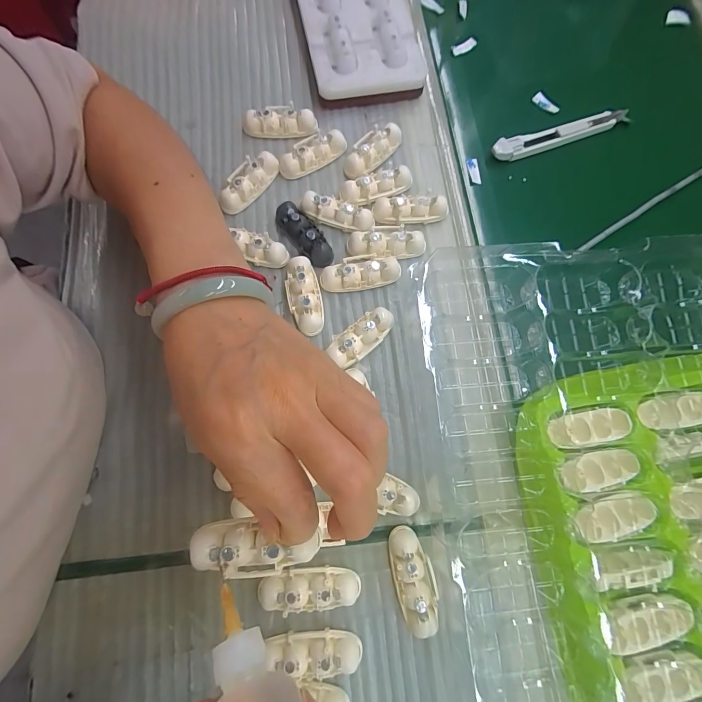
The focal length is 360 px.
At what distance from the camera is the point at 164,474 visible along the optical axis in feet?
0.831

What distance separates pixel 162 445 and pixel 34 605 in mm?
104

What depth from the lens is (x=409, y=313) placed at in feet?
0.939

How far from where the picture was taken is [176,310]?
0.167m

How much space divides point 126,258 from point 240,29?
25.6 centimetres

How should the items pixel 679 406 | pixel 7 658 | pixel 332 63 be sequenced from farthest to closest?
1. pixel 332 63
2. pixel 679 406
3. pixel 7 658

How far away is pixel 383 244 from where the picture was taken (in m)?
0.292

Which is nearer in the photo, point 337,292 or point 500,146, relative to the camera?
point 337,292

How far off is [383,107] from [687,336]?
12.48 inches

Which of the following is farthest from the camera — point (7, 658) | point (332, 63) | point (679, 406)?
point (332, 63)

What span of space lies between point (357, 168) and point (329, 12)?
159 mm

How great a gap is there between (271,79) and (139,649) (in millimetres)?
455

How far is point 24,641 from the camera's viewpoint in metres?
0.208

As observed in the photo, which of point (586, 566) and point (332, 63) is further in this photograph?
point (332, 63)

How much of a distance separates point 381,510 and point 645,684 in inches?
7.35

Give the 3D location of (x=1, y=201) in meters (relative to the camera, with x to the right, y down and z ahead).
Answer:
(-0.181, -0.077, 0.188)

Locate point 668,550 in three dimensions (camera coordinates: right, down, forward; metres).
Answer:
(0.209, 0.131, 0.239)

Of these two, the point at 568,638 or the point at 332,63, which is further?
the point at 332,63

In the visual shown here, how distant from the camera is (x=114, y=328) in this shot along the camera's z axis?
1.029 ft

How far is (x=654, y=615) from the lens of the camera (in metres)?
0.231

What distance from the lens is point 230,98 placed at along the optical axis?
0.335 meters

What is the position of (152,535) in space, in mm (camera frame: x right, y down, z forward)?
(-134, 124, 245)

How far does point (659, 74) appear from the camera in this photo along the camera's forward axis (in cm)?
43.6
